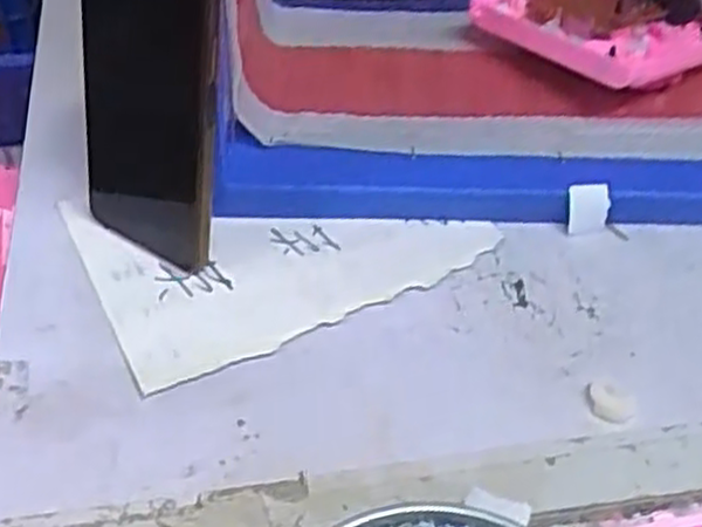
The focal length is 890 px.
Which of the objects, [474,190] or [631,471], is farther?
[474,190]

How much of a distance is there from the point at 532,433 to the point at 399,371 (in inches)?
2.61

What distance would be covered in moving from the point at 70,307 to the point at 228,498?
13.7 centimetres

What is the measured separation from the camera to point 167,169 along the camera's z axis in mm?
518

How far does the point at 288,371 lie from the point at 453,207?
0.141 m

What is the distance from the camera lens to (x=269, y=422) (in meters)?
0.389

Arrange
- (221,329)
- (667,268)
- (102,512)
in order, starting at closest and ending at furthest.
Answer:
(102,512) < (221,329) < (667,268)

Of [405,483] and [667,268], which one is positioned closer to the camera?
[405,483]

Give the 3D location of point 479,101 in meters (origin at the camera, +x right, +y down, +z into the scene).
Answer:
(0.078, -0.098, 0.538)

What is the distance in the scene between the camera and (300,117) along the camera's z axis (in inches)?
20.40

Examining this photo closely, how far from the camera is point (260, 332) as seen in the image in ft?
1.384

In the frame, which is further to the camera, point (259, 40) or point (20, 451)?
point (259, 40)

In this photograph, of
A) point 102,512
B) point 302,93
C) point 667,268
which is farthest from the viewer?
point 302,93

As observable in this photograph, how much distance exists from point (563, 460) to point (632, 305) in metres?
0.107

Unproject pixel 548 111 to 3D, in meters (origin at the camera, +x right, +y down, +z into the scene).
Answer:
(0.120, -0.092, 0.537)

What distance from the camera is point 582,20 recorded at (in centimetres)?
57.1

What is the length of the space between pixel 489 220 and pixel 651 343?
0.358 feet

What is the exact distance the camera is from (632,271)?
18.41 inches

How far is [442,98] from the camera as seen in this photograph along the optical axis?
21.45 inches

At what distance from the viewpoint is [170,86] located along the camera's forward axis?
0.478 metres

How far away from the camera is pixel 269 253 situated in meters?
0.467

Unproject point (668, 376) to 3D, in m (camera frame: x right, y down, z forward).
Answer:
(0.149, 0.053, 0.415)

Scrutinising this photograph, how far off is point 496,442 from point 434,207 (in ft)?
0.496
